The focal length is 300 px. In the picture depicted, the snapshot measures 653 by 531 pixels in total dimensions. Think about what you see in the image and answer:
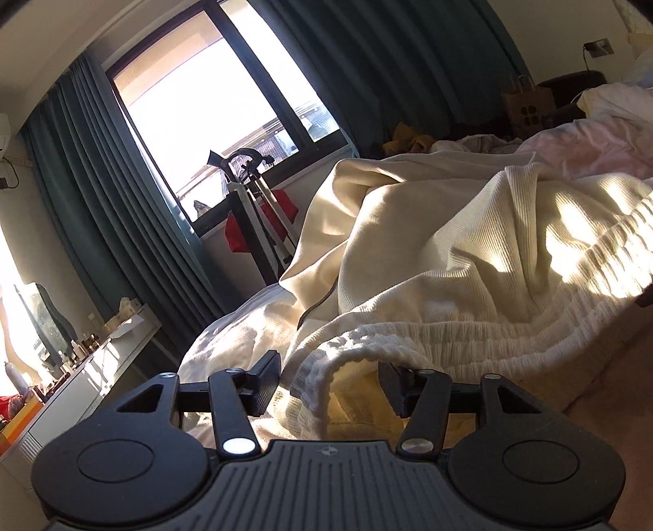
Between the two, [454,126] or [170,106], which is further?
[170,106]

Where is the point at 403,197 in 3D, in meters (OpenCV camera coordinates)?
(0.076, -0.088, 0.300)

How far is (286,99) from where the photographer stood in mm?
1505

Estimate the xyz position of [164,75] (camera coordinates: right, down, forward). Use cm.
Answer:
(-105.6, -131.3, 137.5)

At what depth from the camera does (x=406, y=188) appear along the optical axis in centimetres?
30.6

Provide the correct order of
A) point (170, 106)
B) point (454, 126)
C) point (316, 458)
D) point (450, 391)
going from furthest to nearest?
point (170, 106) > point (454, 126) > point (450, 391) > point (316, 458)

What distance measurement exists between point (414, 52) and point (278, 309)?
163.8 centimetres

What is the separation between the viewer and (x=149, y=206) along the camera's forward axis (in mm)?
1425

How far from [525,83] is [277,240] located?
1.622 metres

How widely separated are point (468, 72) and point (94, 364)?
2.447 metres

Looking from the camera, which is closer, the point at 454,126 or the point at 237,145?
the point at 454,126

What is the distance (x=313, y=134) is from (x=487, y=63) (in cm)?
121.1

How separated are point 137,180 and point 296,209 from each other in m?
0.935

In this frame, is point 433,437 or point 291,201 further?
point 291,201

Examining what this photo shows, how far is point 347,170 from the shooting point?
1.194 ft

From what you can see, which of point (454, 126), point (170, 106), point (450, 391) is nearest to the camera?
point (450, 391)

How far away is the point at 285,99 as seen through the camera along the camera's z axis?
1504mm

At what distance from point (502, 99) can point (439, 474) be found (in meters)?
2.037

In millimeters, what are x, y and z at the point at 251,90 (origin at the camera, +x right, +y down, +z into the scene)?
(-467, -1135, 1488)

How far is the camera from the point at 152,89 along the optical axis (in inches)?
54.69

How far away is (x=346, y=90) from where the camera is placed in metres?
1.279

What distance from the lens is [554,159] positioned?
0.412m

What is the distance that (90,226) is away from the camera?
1439mm
